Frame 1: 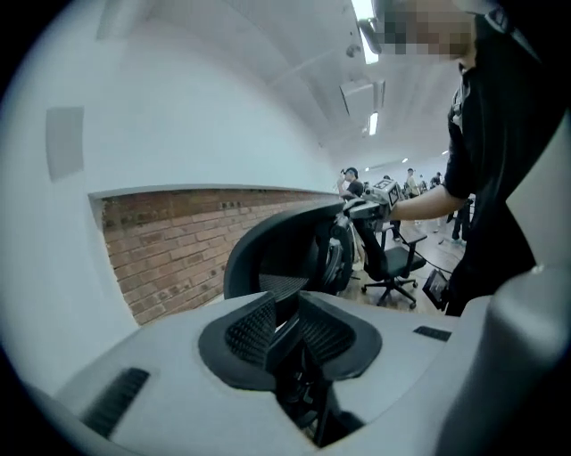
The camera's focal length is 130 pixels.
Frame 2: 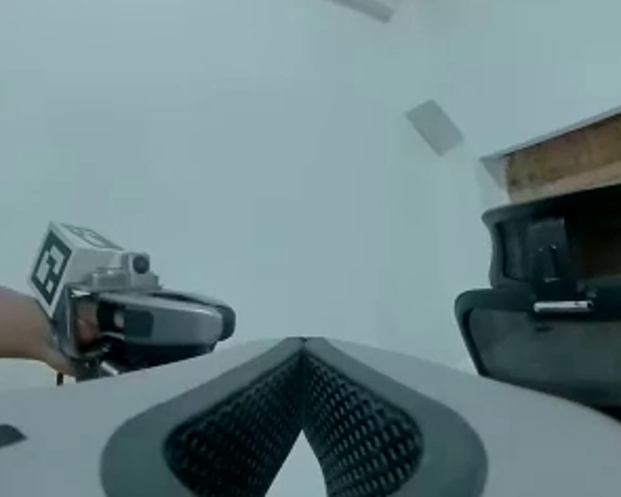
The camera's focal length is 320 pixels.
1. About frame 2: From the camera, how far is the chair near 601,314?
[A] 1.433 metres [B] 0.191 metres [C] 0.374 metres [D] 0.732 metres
[C] 0.374 metres
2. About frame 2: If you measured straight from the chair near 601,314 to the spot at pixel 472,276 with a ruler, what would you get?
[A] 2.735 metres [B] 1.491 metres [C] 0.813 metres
[C] 0.813 metres
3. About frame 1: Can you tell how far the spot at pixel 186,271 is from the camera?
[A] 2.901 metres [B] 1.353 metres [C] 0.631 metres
[C] 0.631 metres
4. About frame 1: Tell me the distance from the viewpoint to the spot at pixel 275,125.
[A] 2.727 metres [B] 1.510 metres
[B] 1.510 metres
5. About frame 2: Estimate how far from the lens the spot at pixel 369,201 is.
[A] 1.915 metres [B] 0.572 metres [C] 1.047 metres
[C] 1.047 metres
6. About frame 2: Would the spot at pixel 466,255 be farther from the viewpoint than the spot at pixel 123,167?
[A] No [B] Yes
[B] Yes
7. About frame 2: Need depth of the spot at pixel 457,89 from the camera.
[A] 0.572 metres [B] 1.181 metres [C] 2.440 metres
[B] 1.181 metres
